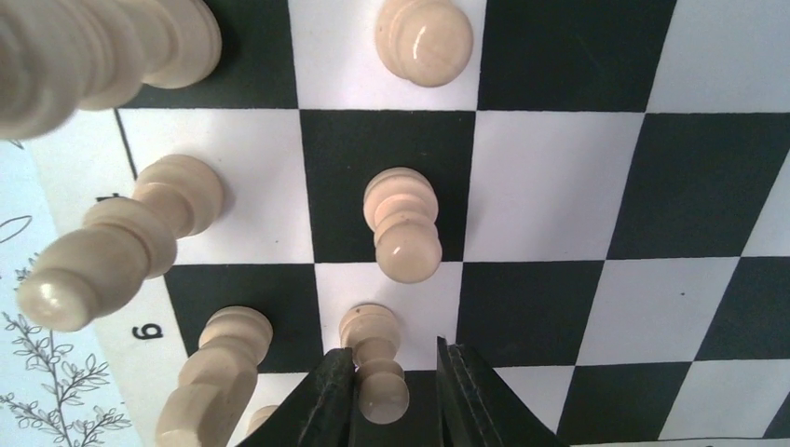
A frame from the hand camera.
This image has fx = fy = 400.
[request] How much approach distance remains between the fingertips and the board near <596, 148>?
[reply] 1.7 centimeters
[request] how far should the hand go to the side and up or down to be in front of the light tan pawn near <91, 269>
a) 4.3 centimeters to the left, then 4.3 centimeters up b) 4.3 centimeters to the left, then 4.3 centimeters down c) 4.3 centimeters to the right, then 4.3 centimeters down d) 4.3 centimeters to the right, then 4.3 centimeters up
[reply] a
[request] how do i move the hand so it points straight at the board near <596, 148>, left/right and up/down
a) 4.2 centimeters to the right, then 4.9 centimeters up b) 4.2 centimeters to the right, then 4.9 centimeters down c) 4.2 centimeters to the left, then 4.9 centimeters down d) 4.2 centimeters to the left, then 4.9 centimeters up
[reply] a
